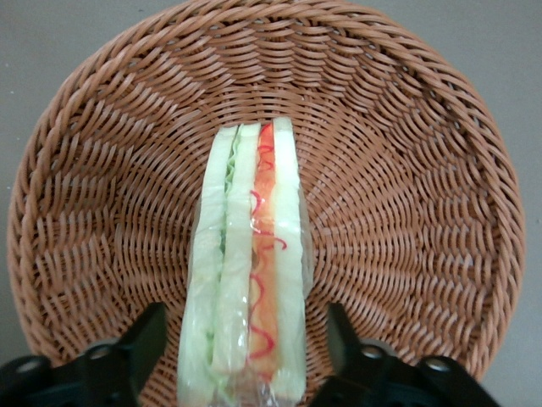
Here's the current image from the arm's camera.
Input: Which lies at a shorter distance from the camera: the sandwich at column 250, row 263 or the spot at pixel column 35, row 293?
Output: The sandwich at column 250, row 263.
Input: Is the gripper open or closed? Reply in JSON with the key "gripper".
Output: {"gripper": "open"}
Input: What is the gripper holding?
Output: The gripper doesn't appear to be holding anything.
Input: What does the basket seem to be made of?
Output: It seems to be made of woven wicker or a similar material.
